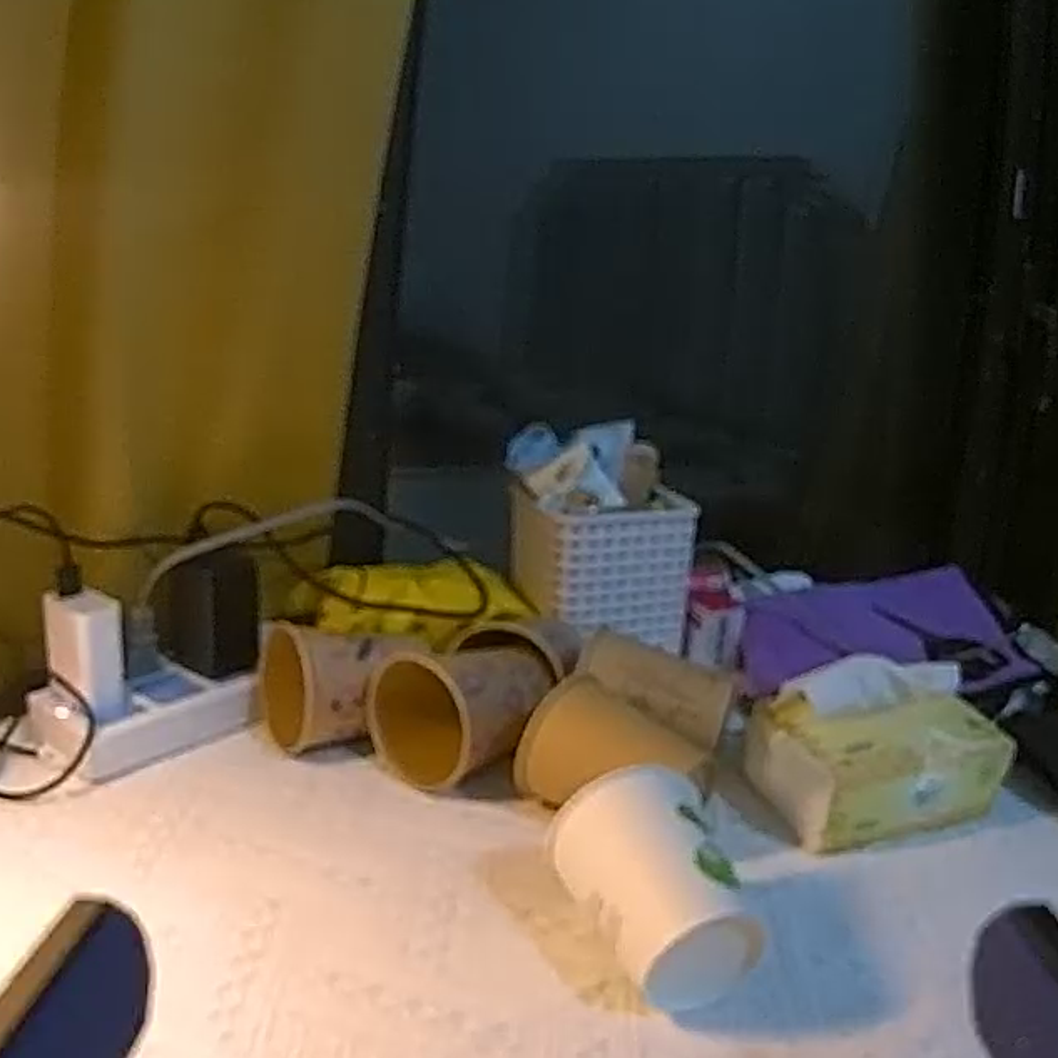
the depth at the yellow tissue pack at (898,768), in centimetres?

Close to 48.8 centimetres.

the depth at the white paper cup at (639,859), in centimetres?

Close to 38.2 centimetres.

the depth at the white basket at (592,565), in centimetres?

Close to 63.9 centimetres.

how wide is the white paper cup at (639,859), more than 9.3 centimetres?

nope

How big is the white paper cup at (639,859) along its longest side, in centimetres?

close to 9.8 centimetres

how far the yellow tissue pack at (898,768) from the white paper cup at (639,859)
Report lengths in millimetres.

It's about 176 millimetres.

